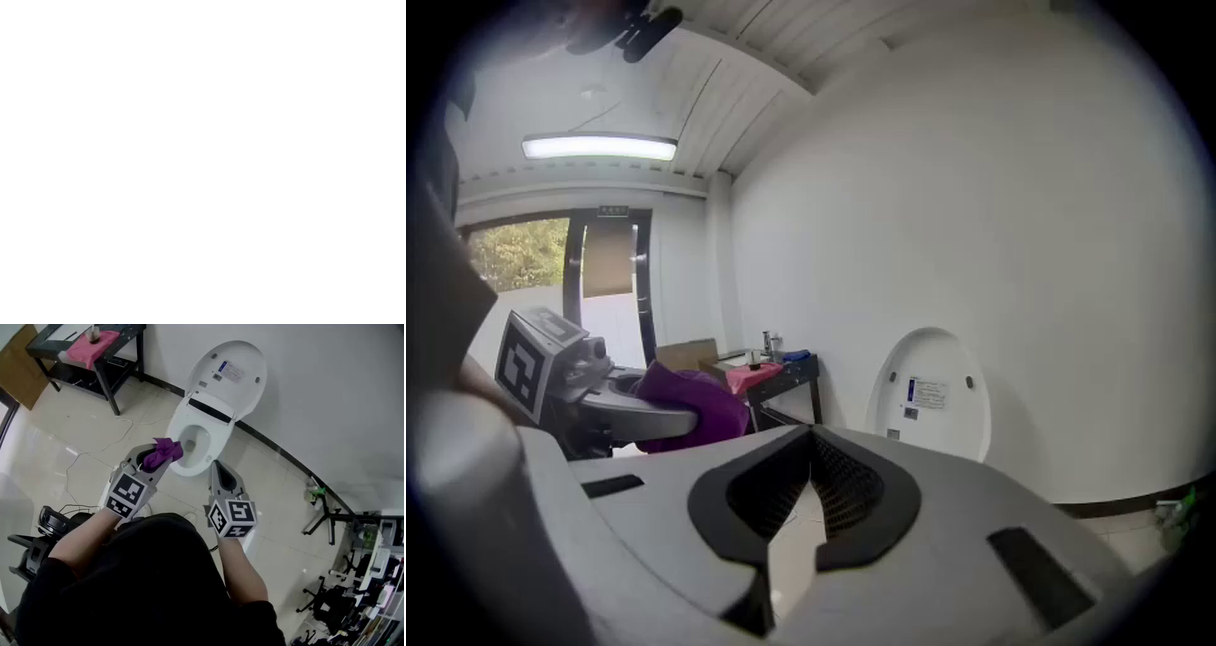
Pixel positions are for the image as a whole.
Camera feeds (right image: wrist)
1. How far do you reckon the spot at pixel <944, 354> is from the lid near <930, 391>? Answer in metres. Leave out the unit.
0.143
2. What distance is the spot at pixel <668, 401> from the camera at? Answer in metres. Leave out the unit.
0.137
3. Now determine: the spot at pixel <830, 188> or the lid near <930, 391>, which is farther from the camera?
spot at pixel <830, 188>
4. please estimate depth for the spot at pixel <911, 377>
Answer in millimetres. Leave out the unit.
638
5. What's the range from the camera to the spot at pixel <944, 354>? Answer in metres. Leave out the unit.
0.572
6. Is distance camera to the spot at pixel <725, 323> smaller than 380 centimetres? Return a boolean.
true
